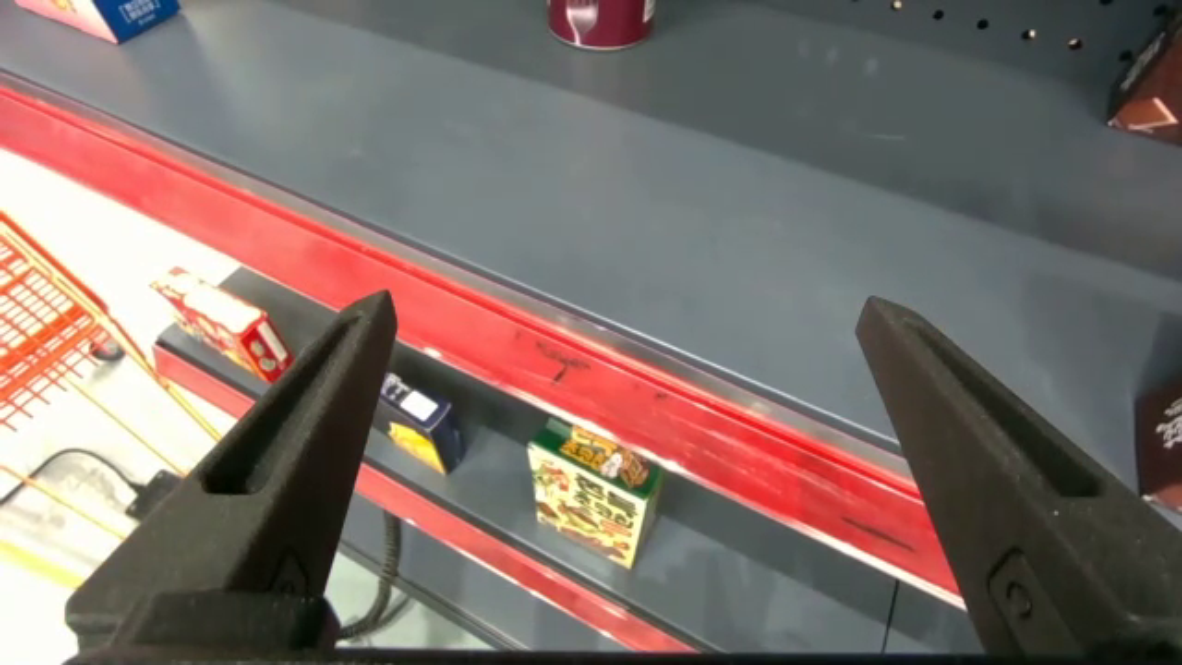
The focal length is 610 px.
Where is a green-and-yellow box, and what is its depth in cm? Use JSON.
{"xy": [595, 490], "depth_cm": 49.2}
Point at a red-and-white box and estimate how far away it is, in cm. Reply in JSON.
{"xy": [222, 324], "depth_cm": 63.1}
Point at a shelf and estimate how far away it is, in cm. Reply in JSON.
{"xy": [739, 204], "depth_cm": 28.9}
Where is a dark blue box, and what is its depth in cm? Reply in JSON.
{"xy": [422, 422], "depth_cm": 55.9}
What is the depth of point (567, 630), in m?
0.884
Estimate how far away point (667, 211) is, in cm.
28.5
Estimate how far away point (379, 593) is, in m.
0.946
